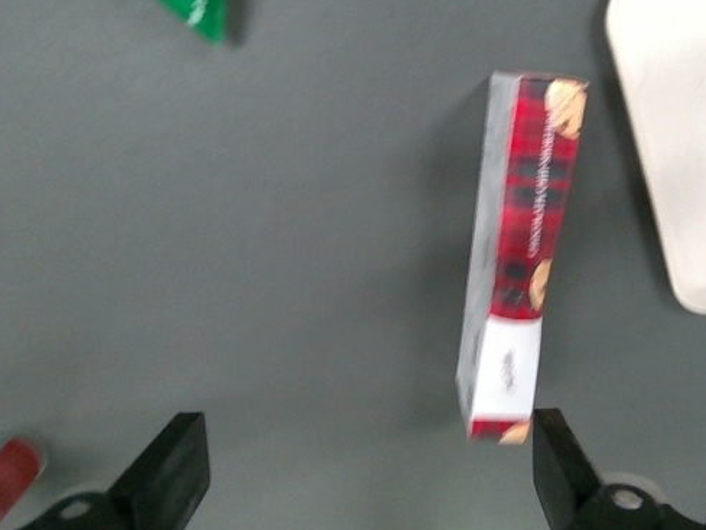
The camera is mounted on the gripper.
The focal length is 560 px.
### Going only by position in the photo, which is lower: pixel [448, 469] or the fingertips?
In the photo, pixel [448, 469] appears lower than the fingertips.

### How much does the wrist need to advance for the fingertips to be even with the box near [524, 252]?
0.167m in the pointing direction.

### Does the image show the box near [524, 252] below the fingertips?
No.

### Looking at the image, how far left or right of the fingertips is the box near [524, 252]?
From here, 0.082m to the right.

